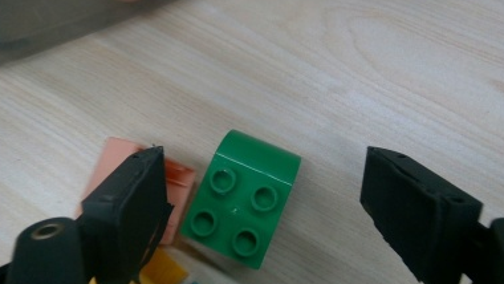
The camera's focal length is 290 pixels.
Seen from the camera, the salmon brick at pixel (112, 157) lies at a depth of ten centimetres.
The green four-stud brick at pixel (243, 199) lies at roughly eleven centimetres from the camera.
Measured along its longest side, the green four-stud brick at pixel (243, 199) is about four centimetres.
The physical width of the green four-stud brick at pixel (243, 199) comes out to three centimetres.
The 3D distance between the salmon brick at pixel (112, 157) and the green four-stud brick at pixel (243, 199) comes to five centimetres.
